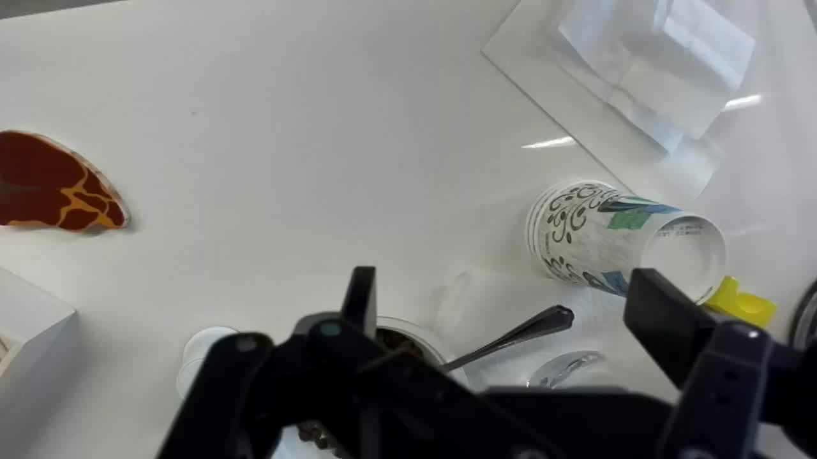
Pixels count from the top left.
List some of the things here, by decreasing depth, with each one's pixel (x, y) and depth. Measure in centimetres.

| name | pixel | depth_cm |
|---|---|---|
| yellow plastic object | [756, 310] | 42.4 |
| metal spoon | [554, 319] | 40.7 |
| white bowl | [432, 345] | 38.7 |
| white paper napkin | [670, 67] | 38.2 |
| white paper napkin | [524, 48] | 37.5 |
| patterned paper cup | [592, 233] | 31.8 |
| white box | [31, 319] | 31.6 |
| white plastic lid | [689, 251] | 28.9 |

